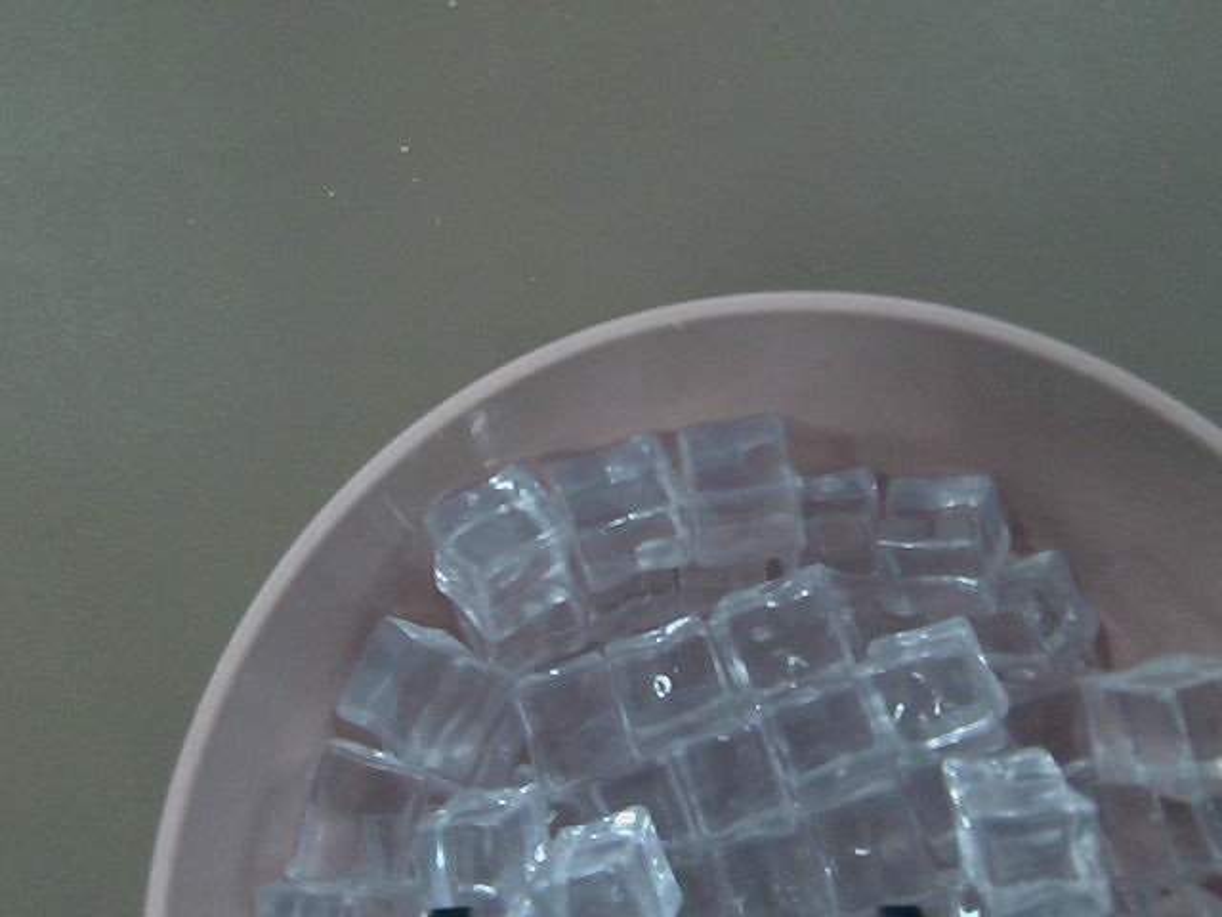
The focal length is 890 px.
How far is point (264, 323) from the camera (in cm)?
25.7
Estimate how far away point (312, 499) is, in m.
0.247
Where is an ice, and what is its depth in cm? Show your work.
Position in the image: (434, 705)
Edges: (362, 653), (501, 751)
Size in pixels = √((501 - 362)² + (751 - 653)²) = 170 px
Real size ≈ 3.3 cm
Depth = focal length × real size / size in pixels = 890 × 3.3 / 170 = 17.3 cm
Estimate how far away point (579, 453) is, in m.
0.171
